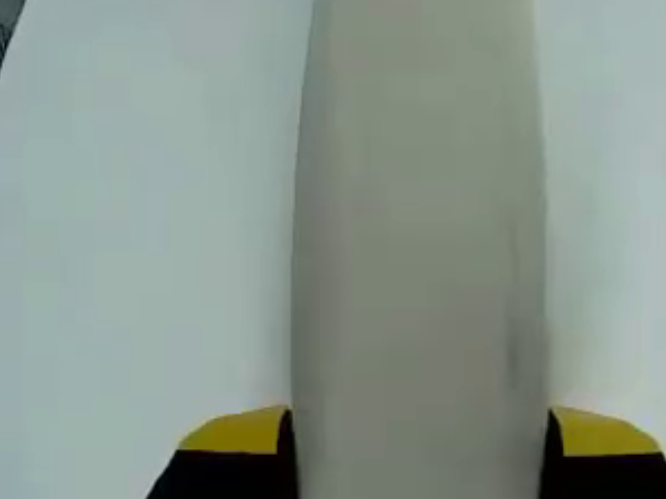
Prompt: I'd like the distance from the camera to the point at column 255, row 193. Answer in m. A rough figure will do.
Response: The point at column 255, row 193 has a depth from the camera of 0.15 m.

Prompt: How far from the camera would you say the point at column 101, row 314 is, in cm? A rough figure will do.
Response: The z-distance from the camera to the point at column 101, row 314 is 16 cm.

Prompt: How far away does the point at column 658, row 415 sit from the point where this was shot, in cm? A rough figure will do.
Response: Measured from the camera, the point at column 658, row 415 is 11 cm away.

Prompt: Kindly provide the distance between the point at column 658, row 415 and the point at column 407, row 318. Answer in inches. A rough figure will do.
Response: Measured point to point, the point at column 658, row 415 and the point at column 407, row 318 are 3 in apart.

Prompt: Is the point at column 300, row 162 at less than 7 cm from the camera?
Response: Nope.

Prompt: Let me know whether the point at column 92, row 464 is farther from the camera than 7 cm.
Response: Yep.

